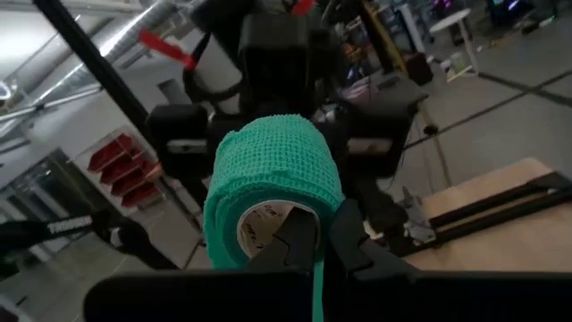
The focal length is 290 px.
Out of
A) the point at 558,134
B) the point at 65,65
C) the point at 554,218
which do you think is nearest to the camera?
the point at 554,218

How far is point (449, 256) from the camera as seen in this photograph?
0.648 m

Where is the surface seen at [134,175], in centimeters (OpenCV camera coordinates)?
(-265.9, 22.7, 497.4)

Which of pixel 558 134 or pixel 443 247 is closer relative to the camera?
pixel 443 247

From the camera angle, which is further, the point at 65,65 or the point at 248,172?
the point at 65,65

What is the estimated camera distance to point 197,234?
3.547 meters

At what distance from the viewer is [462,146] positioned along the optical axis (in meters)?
2.257

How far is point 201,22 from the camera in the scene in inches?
10.48

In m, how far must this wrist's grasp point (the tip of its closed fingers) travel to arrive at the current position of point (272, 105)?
0.129

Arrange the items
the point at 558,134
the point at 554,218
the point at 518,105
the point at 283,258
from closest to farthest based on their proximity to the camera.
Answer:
1. the point at 283,258
2. the point at 554,218
3. the point at 558,134
4. the point at 518,105

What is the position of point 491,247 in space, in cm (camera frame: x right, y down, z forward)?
(43.3, 18.0, 60.9)

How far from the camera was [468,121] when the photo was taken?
2484 mm

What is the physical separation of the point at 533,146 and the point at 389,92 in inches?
55.59

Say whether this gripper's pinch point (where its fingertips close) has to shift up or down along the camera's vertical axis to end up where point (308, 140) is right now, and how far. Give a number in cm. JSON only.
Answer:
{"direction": "up", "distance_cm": 2.7}

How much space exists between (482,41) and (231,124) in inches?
184.97

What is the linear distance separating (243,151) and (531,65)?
3.570 m

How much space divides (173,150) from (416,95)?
0.932m

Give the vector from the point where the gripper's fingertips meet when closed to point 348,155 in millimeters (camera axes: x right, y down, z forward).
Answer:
(40, -25, 134)

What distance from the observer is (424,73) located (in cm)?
361.7

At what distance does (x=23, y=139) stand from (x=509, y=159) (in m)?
6.252

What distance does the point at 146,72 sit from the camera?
4.814 m

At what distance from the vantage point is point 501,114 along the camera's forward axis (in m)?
2.298

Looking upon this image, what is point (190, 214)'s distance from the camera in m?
3.291

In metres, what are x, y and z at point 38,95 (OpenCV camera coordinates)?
(-3.648, -0.985, 4.177)

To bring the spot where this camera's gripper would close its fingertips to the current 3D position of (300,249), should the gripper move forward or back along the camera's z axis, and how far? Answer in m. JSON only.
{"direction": "back", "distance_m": 0.043}

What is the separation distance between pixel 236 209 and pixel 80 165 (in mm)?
5812

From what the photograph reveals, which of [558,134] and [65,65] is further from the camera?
[65,65]
